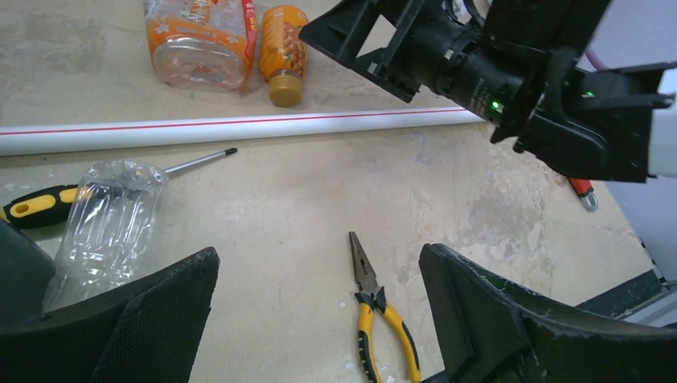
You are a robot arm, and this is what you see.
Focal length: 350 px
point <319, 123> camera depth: 417 millimetres.
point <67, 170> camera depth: 320 millimetres.
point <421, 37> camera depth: 285 millimetres.
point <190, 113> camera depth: 385 millimetres.
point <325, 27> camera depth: 315 millimetres.
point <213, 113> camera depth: 395 millimetres.
